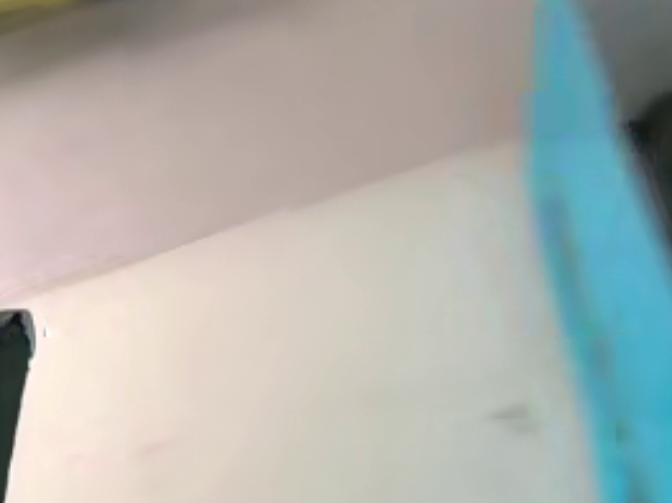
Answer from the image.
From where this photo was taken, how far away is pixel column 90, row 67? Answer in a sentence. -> It's about 0.427 meters away.
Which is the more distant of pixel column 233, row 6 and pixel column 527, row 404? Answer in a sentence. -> Pixel column 233, row 6 is the farther one.
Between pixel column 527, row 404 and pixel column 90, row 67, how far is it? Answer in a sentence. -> It's about 0.255 meters.
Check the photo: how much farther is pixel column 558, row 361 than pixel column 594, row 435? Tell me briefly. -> by 0.039 meters
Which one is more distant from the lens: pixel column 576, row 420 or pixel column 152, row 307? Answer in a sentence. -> Pixel column 152, row 307, it's more distant.
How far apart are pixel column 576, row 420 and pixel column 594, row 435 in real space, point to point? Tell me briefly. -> Roughly 0.023 meters.
